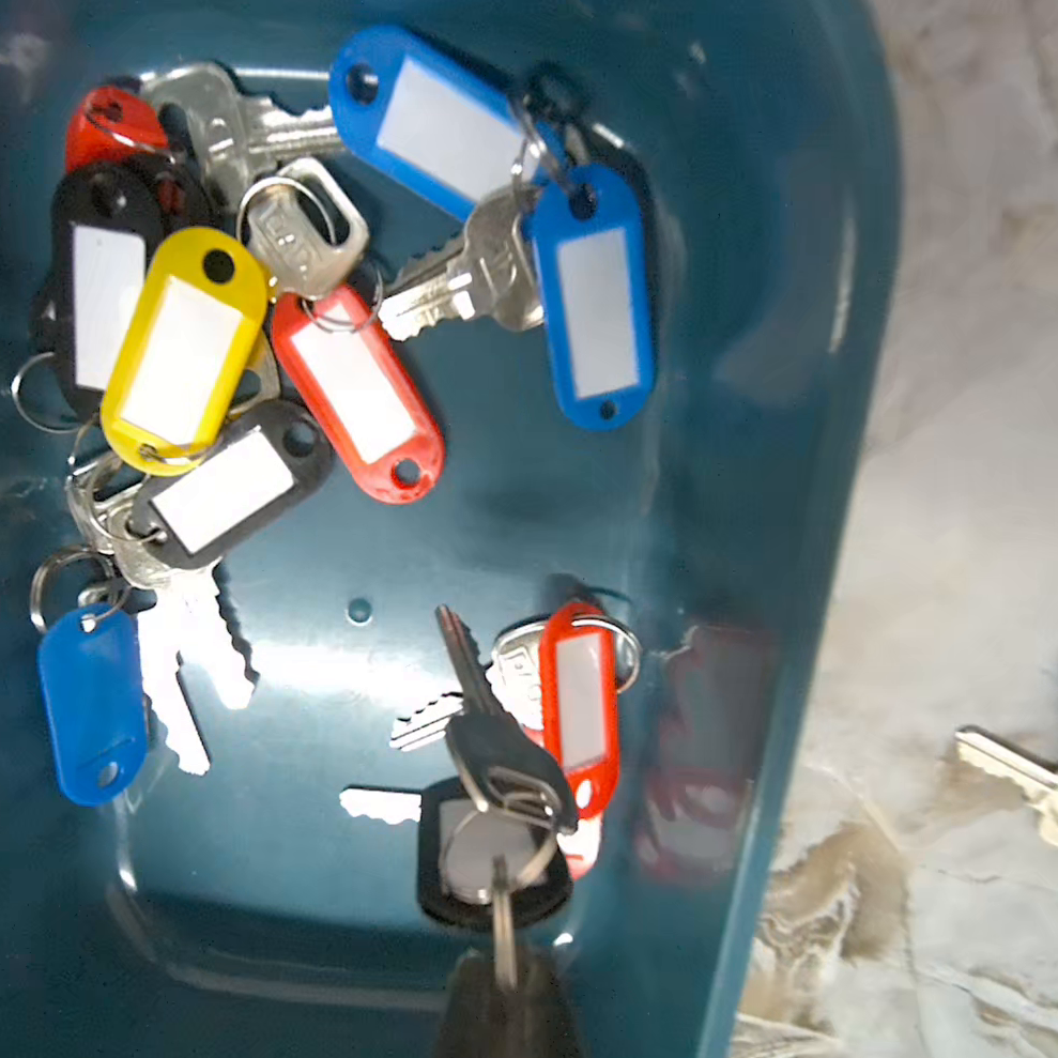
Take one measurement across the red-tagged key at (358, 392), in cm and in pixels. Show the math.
Physical span ≈ 2.1 cm
Opposite edges: (317, 420), (400, 366)
Apparent span = √((400 - 317)² + (420 - 366)²) = 99 px
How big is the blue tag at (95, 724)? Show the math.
Physical span ≈ 4.7 cm
Opposite edges: (82, 607), (105, 803)
Apparent span = √((105 - 82)² + (803 - 607)²) = 197 px
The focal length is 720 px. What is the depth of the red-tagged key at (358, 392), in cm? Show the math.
Distance = focal length × physical span / apparent span = 720 × 2.1 / 99 = 15.3 cm
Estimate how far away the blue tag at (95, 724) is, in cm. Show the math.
Distance = focal length × physical span / apparent span = 720 × 4.7 / 197 = 17.2 cm
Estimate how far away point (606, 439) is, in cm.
16.1
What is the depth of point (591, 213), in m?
0.143
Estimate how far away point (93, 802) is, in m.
0.175
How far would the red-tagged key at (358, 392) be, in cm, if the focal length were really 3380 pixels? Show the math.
Distance = focal length × physical span / apparent span = 3380 × 2.1 / 99 = 71.7 cm
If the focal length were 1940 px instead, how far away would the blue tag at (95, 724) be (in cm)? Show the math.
Distance = focal length × physical span / apparent span = 1940 × 4.7 / 197 = 46.3 cm
